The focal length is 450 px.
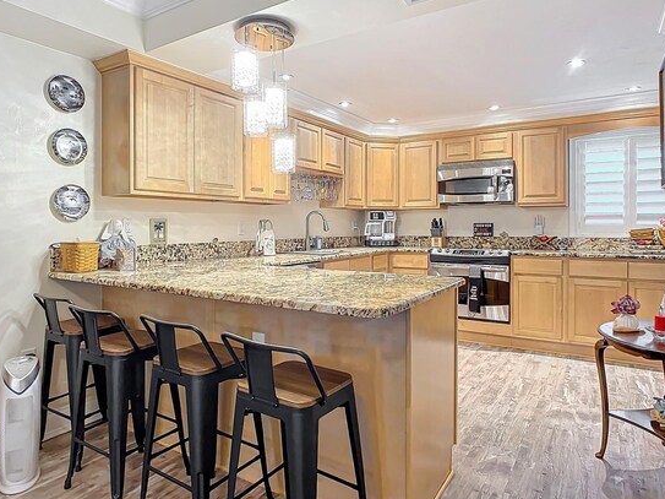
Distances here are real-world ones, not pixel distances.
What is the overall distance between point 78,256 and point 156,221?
0.71 metres

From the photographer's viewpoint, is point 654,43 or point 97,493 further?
point 654,43

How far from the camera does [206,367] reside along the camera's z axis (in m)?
1.83

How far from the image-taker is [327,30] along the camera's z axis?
2384 mm

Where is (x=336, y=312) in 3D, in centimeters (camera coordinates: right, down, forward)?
(1, 22, 158)

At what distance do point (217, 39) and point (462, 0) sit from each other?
1.33 meters

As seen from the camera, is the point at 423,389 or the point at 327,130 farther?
the point at 327,130

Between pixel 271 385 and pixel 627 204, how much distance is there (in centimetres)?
457

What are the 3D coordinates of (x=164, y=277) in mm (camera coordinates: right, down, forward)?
(-904, 150, 2393)

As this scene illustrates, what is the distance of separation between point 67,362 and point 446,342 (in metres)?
1.94

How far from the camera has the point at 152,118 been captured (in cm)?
282

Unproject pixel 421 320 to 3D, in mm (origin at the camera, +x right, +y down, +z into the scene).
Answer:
(368, 292, 1882)

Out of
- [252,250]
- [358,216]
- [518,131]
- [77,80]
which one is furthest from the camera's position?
[358,216]

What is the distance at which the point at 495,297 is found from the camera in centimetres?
473

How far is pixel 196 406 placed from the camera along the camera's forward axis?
1.79 meters

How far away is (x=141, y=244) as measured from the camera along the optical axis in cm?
312

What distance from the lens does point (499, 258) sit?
468 cm

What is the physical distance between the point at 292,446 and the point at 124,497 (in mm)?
1125

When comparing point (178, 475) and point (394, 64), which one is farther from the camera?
point (394, 64)

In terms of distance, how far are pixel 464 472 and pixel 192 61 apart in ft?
9.41

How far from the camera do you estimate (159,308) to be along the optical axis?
2.54m

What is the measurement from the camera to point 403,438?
180cm

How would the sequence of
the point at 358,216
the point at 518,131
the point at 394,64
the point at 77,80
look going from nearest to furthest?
1. the point at 77,80
2. the point at 394,64
3. the point at 518,131
4. the point at 358,216
